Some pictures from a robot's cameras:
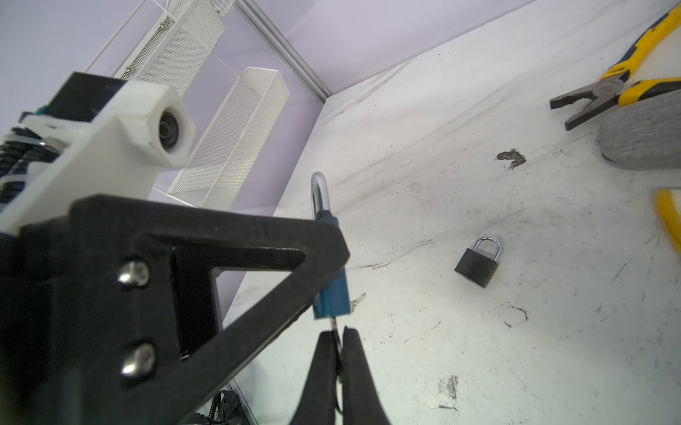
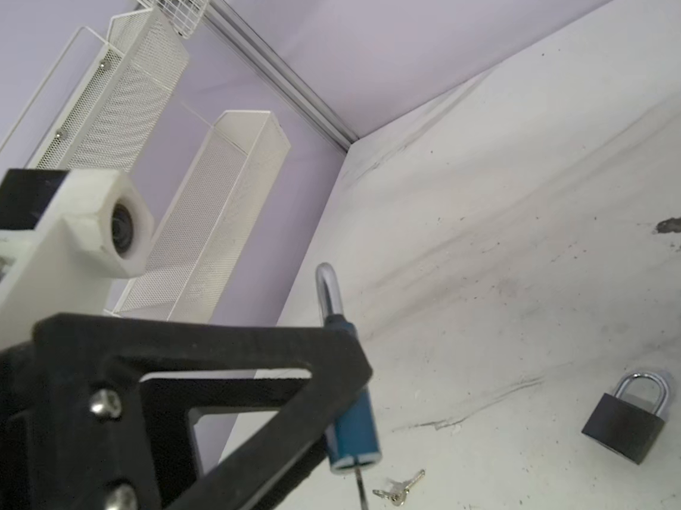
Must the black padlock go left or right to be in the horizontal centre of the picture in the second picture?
Left
